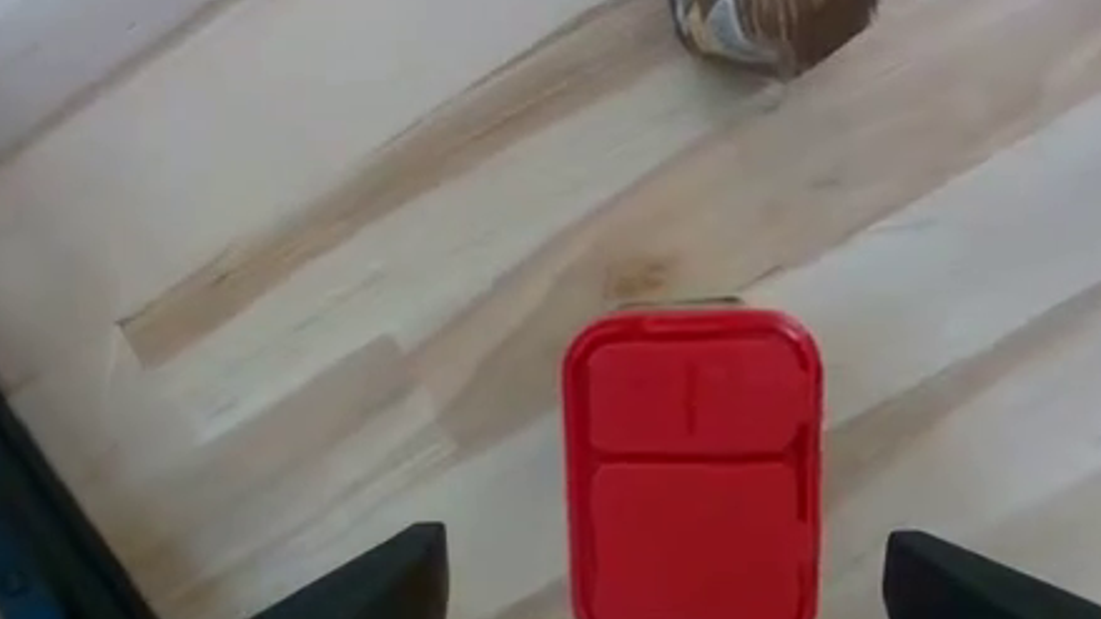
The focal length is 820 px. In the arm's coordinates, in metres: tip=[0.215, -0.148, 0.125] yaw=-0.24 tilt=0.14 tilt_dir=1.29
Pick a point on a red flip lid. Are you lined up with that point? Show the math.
Red flip lid: pixel (690, 377)
Where the gripper would land: (648, 471)
Offset right in the picture ≈ 0.008 m
Offset up in the picture ≈ 0.017 m
Picture right, in the arm's axes = (cos(yaw), sin(yaw)) = (cos(-0.24), sin(-0.24)) = (0.971, -0.238)
Picture up, in the arm's axes = (-sin(yaw), cos(yaw)) = (0.238, 0.971)
Move = offset right · picture right + offset up · picture up = 0.008 · (0.971, -0.238) + 0.017 · (0.238, 0.971) = (0.012, 0.015) m
Target = tip + move = (0.215, -0.148) + (0.012, 0.015) = (0.227, -0.133) m
Length of the move = √(0.012² + 0.015²) = 0.019 m
Lined up (within 0.02 m)? 0.019 < 0.02, so yes
